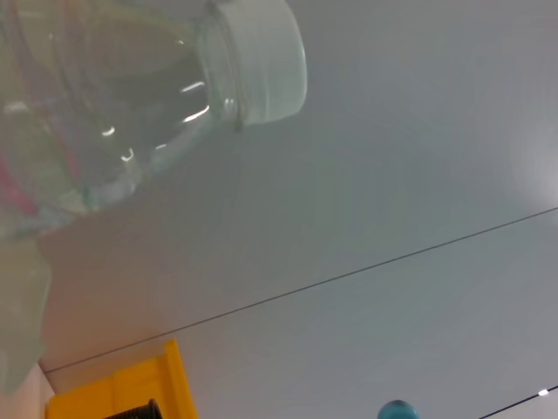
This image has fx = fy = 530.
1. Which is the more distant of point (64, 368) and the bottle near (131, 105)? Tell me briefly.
Of point (64, 368) and the bottle near (131, 105), the one with the larger depth is point (64, 368).
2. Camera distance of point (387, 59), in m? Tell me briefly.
Measured from the camera, point (387, 59) is 0.432 m away.
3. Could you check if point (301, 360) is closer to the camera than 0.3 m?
no
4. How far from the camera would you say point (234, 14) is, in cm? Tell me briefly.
Point (234, 14) has a depth from the camera of 12.9 cm.
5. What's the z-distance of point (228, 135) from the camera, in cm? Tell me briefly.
The depth of point (228, 135) is 42.5 cm.
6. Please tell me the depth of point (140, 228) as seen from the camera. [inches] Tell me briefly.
Point (140, 228) appears at a camera distance of 17.6 in.
